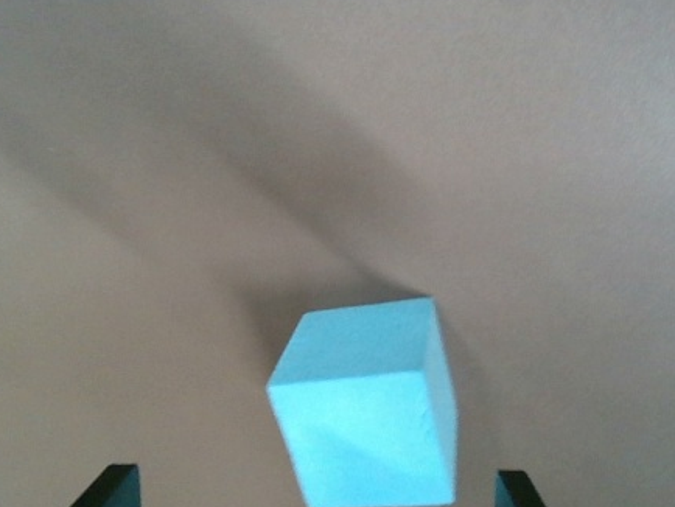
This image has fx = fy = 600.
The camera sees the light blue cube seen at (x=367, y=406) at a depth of 215 millimetres.
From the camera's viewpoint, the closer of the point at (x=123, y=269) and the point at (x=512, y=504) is the point at (x=512, y=504).
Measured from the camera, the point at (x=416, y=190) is 241 millimetres away.
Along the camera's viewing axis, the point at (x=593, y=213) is 230 millimetres out.
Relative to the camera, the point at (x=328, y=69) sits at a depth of 229 millimetres.
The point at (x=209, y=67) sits 238 millimetres from the camera.
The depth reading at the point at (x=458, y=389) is 272 millimetres.
